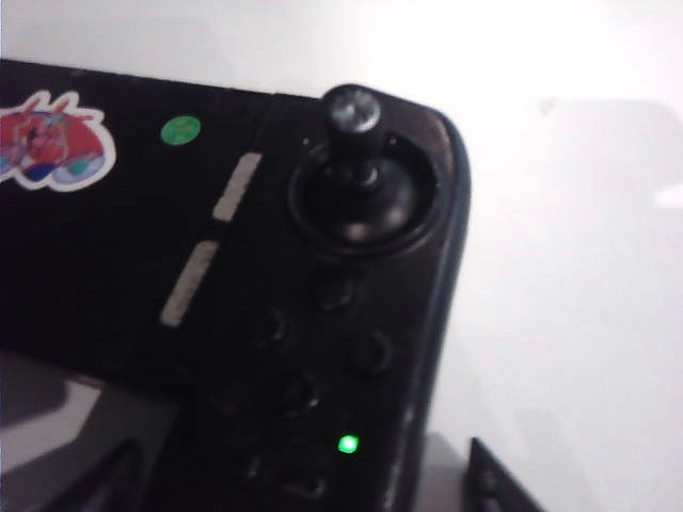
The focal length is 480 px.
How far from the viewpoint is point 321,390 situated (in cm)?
7.9

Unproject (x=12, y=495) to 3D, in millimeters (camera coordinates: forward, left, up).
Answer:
(113, 79, -57)

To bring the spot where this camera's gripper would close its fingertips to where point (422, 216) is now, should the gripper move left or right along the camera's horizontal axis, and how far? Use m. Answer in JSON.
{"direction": "right", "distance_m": 0.023}

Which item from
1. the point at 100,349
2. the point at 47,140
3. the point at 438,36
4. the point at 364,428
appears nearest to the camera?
the point at 364,428

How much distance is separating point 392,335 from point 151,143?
0.081 meters

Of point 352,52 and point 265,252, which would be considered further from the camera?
point 352,52

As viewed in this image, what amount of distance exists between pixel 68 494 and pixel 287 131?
0.275 feet

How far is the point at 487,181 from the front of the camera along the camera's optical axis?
0.142 metres

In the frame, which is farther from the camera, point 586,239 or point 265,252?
point 586,239

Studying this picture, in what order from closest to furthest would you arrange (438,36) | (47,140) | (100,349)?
(100,349) → (47,140) → (438,36)

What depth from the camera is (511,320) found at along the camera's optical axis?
121mm

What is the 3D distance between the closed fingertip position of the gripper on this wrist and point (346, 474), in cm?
2.5

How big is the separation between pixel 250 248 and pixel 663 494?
9.8 cm

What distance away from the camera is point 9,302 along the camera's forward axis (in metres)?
0.104

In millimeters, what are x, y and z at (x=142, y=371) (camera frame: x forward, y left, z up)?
(91, 38, -22)

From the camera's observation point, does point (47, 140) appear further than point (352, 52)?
No

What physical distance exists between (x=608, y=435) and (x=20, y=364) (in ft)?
0.477

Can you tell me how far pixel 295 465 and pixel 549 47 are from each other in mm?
158

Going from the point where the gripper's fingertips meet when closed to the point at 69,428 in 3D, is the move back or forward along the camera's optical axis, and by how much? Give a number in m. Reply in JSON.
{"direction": "forward", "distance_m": 0.024}

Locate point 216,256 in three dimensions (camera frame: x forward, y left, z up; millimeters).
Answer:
(98, 27, 0)

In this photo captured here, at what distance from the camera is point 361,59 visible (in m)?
0.174

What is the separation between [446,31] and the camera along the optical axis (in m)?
0.176

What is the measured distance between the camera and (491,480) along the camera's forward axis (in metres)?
0.085

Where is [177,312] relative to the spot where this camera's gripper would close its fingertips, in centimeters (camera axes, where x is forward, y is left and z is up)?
(0.1, 2.5, 2.6)

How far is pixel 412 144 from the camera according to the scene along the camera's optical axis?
0.096 metres

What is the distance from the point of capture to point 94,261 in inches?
4.20

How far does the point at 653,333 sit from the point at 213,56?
0.169 meters
